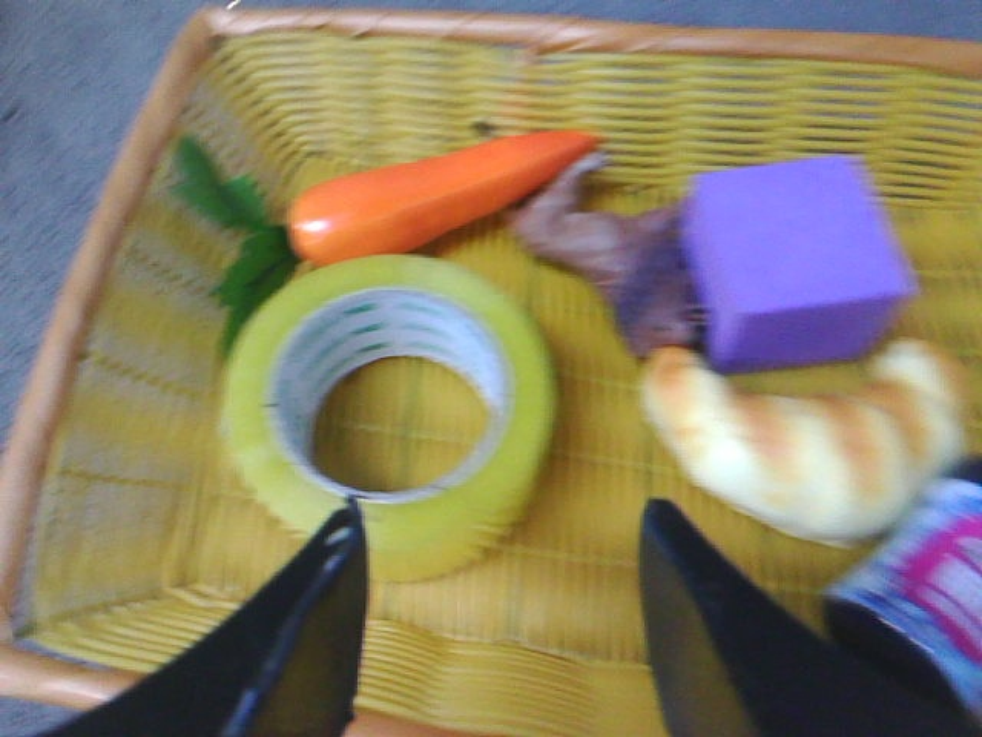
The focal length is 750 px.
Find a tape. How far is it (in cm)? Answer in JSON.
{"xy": [390, 409], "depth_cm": 31.0}
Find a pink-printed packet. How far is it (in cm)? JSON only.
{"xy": [919, 593], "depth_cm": 22.5}
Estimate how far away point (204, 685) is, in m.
0.071
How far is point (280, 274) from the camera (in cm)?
32.0
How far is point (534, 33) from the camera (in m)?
0.331
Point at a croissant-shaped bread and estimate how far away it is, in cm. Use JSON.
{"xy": [806, 438], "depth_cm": 25.9}
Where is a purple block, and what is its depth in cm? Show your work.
Pixel: (790, 257)
Endpoints: (783, 162), (813, 363)
Size in pixels = sqrt((813 - 783)^2 + (363 - 162)^2) = 203 px
Actual size ≈ 7.8 cm
Depth = focal length * actual size / size in pixels = 750 * 7.8 / 203 = 28.8 cm
